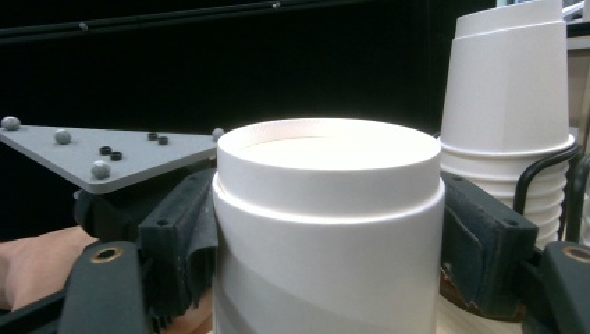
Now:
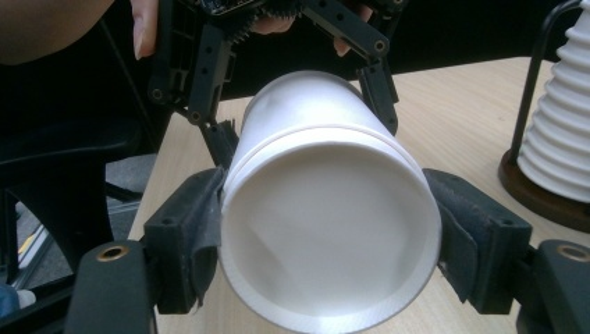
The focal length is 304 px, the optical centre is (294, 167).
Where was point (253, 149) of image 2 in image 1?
moved
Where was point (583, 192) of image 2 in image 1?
hidden
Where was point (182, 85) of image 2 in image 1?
hidden
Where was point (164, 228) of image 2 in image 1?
on the gripper
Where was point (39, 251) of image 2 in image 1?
out of view
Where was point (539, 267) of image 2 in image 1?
on the gripper
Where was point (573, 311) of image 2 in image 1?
on the gripper
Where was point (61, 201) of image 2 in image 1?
out of view
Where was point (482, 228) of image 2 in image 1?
on the gripper
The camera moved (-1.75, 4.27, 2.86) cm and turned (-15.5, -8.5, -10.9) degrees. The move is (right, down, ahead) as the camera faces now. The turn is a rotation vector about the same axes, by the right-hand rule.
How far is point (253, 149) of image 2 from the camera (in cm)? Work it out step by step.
In image 1: it moved, so can't triangulate
Depth ~ 7.7 cm
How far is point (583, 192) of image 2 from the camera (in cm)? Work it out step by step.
In image 1: hidden, so can't triangulate
Depth ~ 20.1 cm
